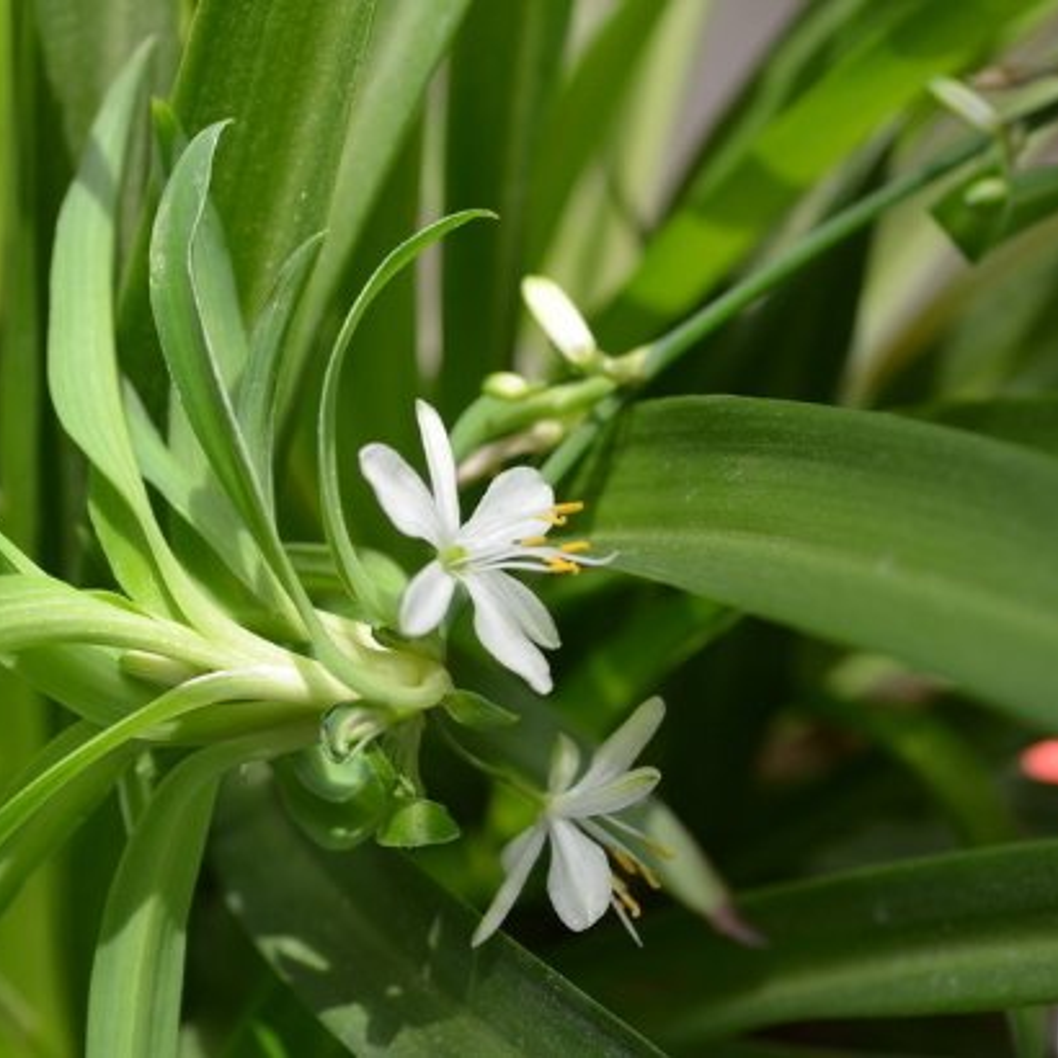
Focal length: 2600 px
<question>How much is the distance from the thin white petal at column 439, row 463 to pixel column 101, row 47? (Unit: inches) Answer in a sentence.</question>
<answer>My estimate is 3 in.</answer>
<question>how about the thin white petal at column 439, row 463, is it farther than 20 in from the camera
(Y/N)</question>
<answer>N</answer>
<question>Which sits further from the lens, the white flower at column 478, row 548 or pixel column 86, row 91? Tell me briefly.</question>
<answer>Pixel column 86, row 91, I'd say.</answer>
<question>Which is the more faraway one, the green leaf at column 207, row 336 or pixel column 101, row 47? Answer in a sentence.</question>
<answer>Pixel column 101, row 47 is deeper.</answer>
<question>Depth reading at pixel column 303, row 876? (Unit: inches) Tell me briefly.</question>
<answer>10 in from the camera.</answer>
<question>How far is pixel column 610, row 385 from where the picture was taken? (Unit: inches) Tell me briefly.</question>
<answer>Estimated at 9 in.</answer>
